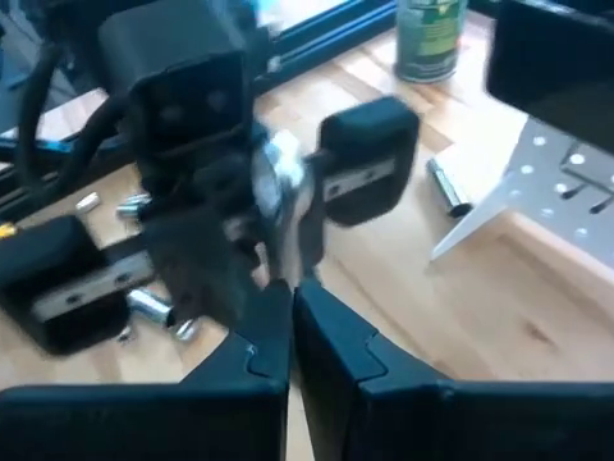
The camera sees the spot at pixel (68, 314) at a depth of 16.2 centimetres.
The camera sees the spot at pixel (156, 327) at a depth of 32.2 centimetres.
The camera sees the spot at pixel (65, 51) at a depth of 17.8 centimetres.
